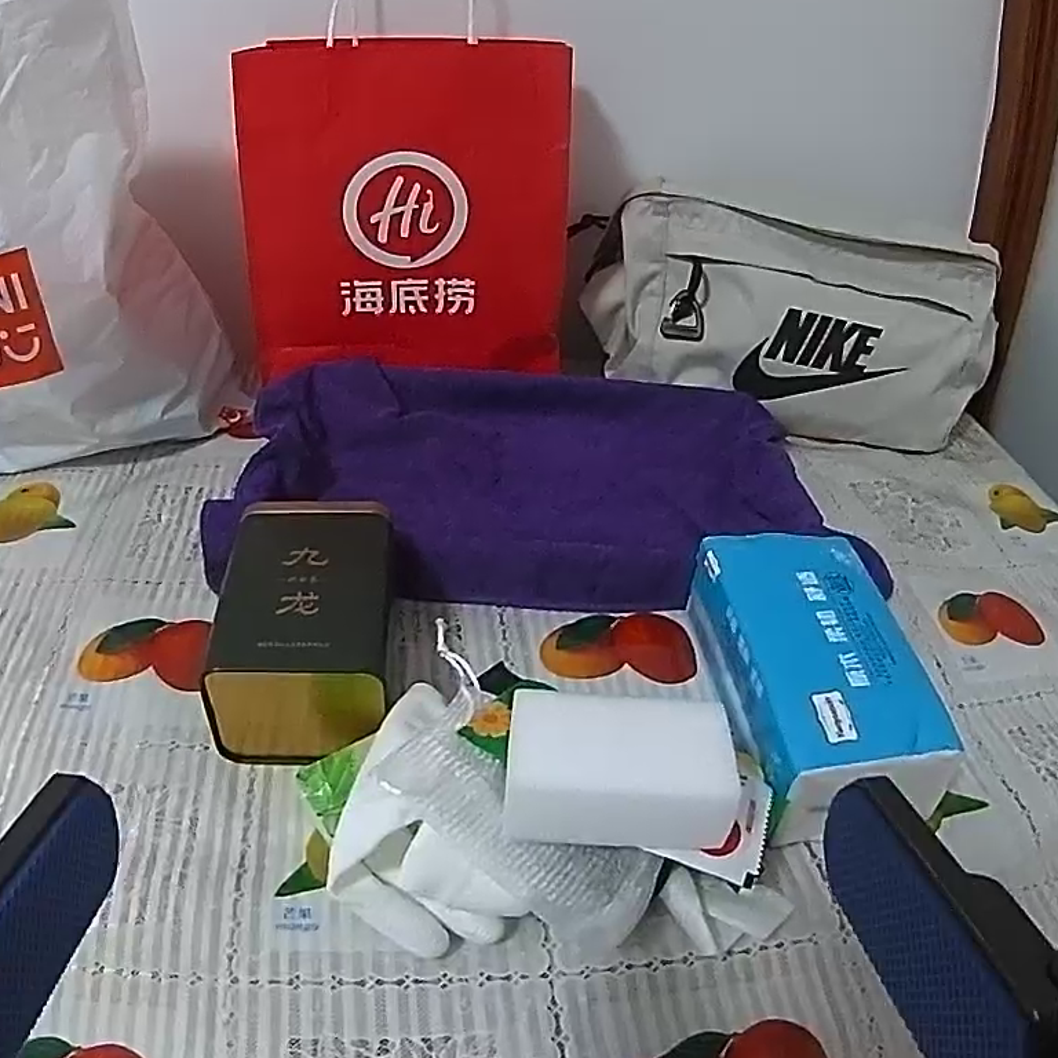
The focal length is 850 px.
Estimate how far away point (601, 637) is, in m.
0.450
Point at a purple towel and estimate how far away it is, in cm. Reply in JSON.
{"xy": [522, 488], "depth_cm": 55.0}
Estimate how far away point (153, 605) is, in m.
0.453
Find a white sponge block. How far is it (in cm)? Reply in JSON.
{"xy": [598, 768], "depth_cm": 28.1}
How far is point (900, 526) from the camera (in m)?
0.540
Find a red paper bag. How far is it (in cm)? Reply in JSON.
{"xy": [407, 171], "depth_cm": 52.9}
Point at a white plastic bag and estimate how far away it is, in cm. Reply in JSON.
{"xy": [47, 320], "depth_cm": 46.7}
